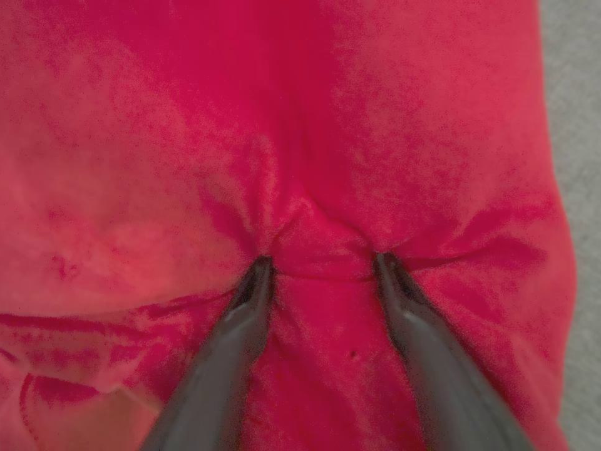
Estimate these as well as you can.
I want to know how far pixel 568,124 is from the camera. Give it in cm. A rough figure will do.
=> 9 cm
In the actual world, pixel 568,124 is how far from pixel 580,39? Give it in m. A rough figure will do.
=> 0.04 m
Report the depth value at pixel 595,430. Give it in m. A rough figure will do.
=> 0.07 m
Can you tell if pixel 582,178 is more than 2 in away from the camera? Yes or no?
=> Yes
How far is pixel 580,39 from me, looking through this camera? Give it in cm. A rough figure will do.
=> 10 cm
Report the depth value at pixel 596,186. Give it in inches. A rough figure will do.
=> 3 in
